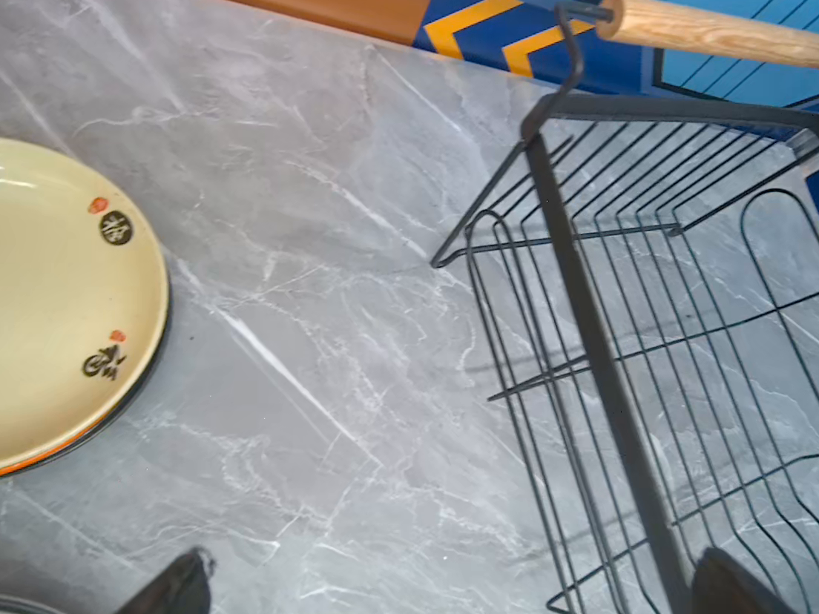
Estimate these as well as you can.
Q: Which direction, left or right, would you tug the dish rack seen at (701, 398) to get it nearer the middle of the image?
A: Left.
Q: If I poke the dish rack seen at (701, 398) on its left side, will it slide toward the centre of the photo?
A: No.
